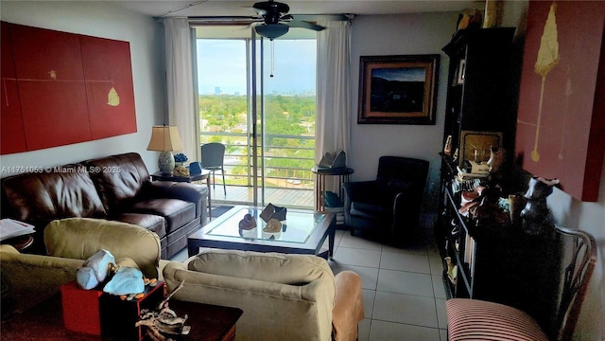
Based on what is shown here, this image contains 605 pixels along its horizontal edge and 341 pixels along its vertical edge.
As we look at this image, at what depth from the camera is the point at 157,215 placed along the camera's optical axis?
12.0 feet

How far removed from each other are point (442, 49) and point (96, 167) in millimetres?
3684

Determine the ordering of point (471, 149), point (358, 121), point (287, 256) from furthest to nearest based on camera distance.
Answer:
point (358, 121), point (471, 149), point (287, 256)

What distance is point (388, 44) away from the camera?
15.2 feet

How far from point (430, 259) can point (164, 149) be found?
3052mm

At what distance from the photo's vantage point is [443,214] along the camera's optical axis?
3.94m

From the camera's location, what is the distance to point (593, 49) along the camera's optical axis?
5.48 feet

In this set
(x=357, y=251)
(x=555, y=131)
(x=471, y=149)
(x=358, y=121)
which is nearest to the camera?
(x=555, y=131)

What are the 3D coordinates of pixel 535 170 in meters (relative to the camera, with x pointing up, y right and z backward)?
(0.00, 1.38, -2.32)

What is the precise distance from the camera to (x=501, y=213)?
2254 millimetres

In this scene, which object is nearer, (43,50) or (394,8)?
(43,50)

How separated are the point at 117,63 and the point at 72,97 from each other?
80 centimetres

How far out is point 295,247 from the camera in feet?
9.95

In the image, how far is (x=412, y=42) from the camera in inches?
180

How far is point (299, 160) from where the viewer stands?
569cm

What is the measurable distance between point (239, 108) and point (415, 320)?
3.97m

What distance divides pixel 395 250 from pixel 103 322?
127 inches

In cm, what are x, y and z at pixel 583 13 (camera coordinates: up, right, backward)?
(71, 127, -177)

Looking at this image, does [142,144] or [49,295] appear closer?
[49,295]

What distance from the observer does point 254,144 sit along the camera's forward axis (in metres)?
5.19

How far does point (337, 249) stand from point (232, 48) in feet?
10.5

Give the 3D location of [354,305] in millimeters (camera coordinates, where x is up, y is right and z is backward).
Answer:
(-708, 276, -2057)

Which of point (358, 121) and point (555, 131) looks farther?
point (358, 121)
